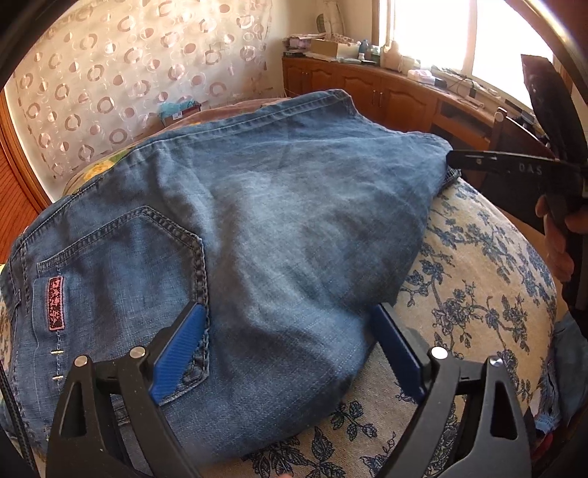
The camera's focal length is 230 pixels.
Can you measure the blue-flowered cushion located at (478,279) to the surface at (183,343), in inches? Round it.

About 8 inches, straight-line.

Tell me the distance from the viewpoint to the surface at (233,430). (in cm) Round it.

I'd say 7 centimeters.

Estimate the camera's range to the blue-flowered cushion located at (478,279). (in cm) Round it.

Estimated at 13 centimeters.

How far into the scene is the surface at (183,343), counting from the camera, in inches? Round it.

It's roughly 3 inches from the lens.

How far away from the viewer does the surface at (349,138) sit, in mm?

That's 234 millimeters.

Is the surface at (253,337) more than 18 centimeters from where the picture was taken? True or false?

False.

